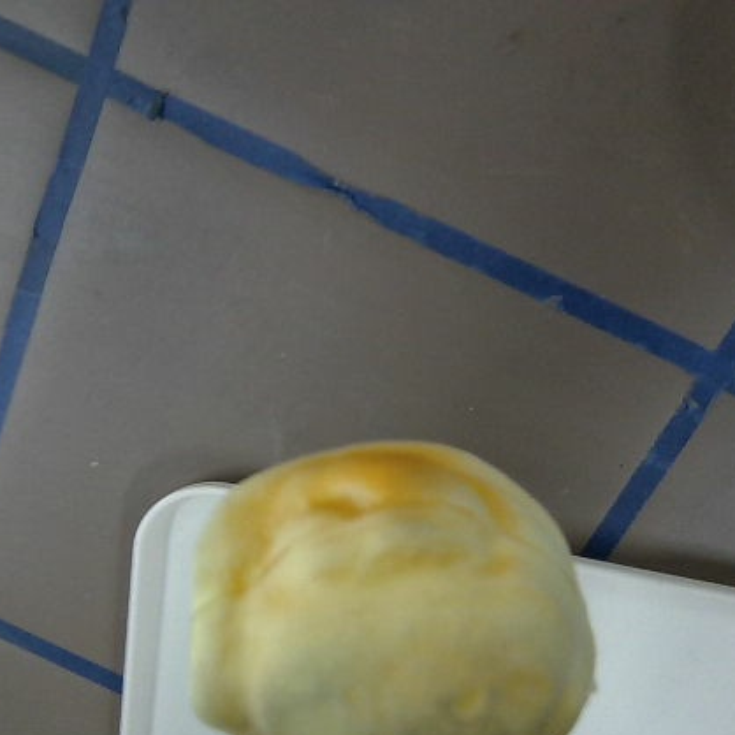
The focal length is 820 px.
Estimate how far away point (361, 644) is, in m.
0.126
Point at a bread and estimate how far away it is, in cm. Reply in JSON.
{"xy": [392, 632], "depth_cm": 12.7}
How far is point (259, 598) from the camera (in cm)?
13.5
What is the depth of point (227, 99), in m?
0.275
